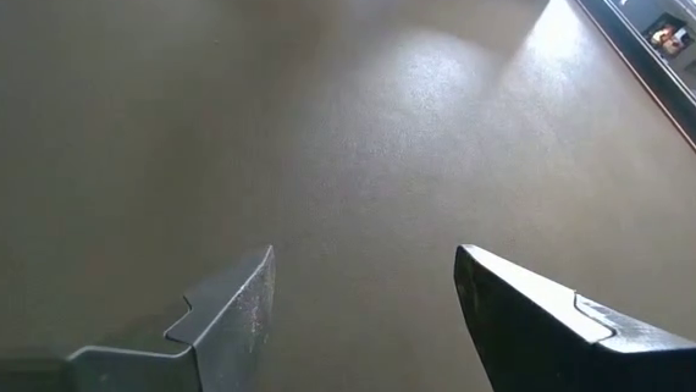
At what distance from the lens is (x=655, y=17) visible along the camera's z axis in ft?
9.152

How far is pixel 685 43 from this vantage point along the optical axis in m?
2.734

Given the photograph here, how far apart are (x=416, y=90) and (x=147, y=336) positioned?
0.224m

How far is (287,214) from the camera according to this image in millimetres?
161

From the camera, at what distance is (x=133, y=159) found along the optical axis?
14.8 cm

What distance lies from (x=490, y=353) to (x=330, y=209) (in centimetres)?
9.6

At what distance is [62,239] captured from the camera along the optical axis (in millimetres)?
122

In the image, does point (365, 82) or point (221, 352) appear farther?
point (365, 82)

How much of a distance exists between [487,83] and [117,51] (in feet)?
0.782

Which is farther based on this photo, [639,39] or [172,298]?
[639,39]

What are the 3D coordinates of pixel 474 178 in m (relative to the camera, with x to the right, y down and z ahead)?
(0.070, -0.009, 0.222)

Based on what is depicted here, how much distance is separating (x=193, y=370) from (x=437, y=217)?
0.152m

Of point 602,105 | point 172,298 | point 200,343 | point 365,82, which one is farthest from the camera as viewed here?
point 602,105

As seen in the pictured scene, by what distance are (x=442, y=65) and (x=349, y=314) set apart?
20.6 cm

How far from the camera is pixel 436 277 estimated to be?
6.73 inches

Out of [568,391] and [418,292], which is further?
[418,292]

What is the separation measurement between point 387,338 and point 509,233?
0.320 ft

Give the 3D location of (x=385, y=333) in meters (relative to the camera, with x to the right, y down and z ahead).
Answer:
(0.014, 0.051, 0.146)

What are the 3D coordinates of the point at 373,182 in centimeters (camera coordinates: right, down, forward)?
(1.2, -0.6, 19.0)

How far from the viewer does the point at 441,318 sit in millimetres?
160

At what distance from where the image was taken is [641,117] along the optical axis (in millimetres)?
369

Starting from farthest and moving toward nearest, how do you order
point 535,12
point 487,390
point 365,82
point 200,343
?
1. point 535,12
2. point 365,82
3. point 487,390
4. point 200,343

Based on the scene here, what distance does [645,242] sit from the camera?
0.251 metres
